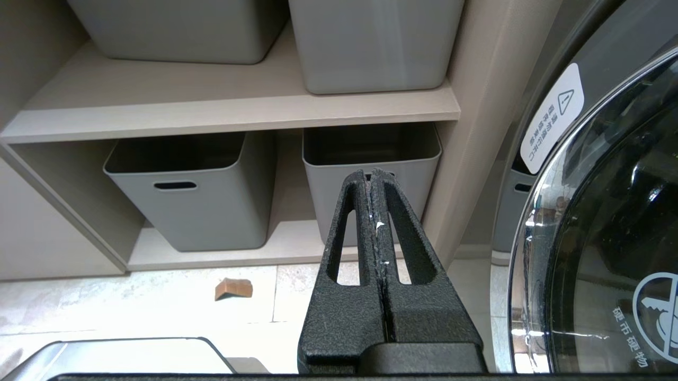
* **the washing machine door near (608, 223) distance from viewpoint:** 256 mm.
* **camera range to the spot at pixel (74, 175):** 659 mm.
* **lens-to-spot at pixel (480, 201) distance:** 604 mm.
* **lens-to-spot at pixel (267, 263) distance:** 850 mm.
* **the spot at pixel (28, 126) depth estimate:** 536 mm.
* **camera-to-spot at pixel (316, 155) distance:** 804 mm.
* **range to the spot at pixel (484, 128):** 472 mm.
